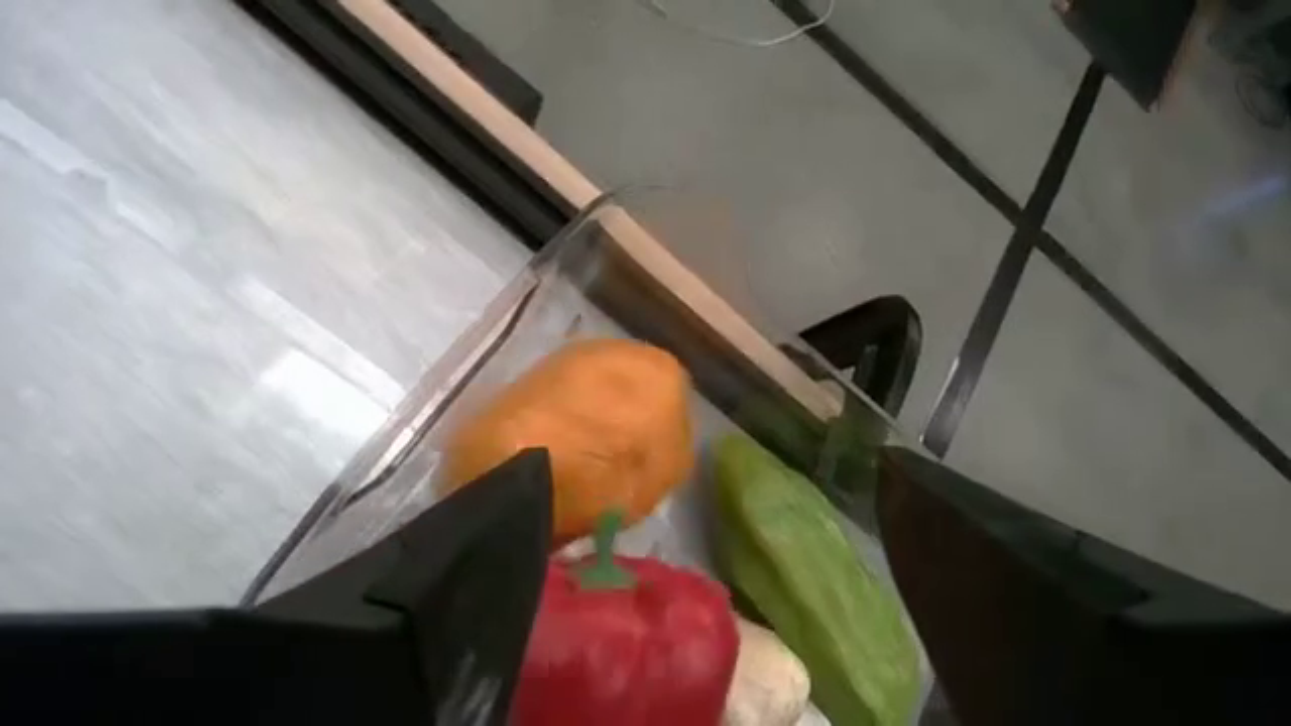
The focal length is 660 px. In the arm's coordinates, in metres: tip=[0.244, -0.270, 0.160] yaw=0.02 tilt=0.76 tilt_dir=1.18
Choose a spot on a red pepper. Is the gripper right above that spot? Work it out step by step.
Red pepper: at (628, 644)
Going straight down, the gripper lands at: (571, 527)
Gap right in the image ~ 0.010 m
Gap up in the image ~ -0.030 m
Image right, in the arm's axes = (cos(yaw), sin(yaw)) = (cos(0.02), sin(0.02)) = (1.000, 0.020)
Image up, in the arm's axes = (-sin(yaw), cos(yaw)) = (-0.020, 1.000)
Move = gap right * image right + gap up * image up = 0.010 * (1.000, 0.020) + (-0.030) * (-0.020, 1.000) = (0.011, -0.030) m
New position = tip + move = (0.244, -0.270) + (0.011, -0.030) = (0.255, -0.300) m
Distance to move = sqrt(0.011**2 + (-0.030)**2) = 0.032 m
Lined up (within 0.02 m)? 0.032 >= 0.02, so no
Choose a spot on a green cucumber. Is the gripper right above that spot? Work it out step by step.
Green cucumber: at (797, 575)
Going straight down, the gripper lands at: (571, 527)
Gap right in the image ~ 0.088 m
Gap up in the image ~ -0.013 m
Image right, in the arm's axes = (cos(yaw), sin(yaw)) = (cos(0.02), sin(0.02)) = (1.000, 0.020)
Image up, in the arm's axes = (-sin(yaw), cos(yaw)) = (-0.020, 1.000)
Move = gap right * image right + gap up * image up = 0.088 * (1.000, 0.020) + (-0.013) * (-0.020, 1.000) = (0.088, -0.011) m
New position = tip + move = (0.244, -0.270) + (0.088, -0.011) = (0.332, -0.281) m
Distance to move = sqrt(0.088**2 + (-0.011)**2) = 0.089 m
Lined up (within 0.02 m)? 0.089 >= 0.02, so no
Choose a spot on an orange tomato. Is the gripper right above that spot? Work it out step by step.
Orange tomato: at (575, 442)
Going straight down, the gripper lands at: (571, 527)
Gap right in the image ~ 0.000 m
Gap up in the image ~ 0.025 m
Image right, in the arm's axes = (cos(yaw), sin(yaw)) = (cos(0.02), sin(0.02)) = (1.000, 0.020)
Image up, in the arm's axes = (-sin(yaw), cos(yaw)) = (-0.020, 1.000)
Move = gap right * image right + gap up * image up = 0.000 * (1.000, 0.020) + 0.025 * (-0.020, 1.000) = (-0.001, 0.025) m
New position = tip + move = (0.244, -0.270) + (-0.001, 0.025) = (0.243, -0.245) m
Distance to move = sqrt((-0.001)**2 + 0.025**2) = 0.025 m
Lined up (within 0.02 m)? 0.025 >= 0.02, so no
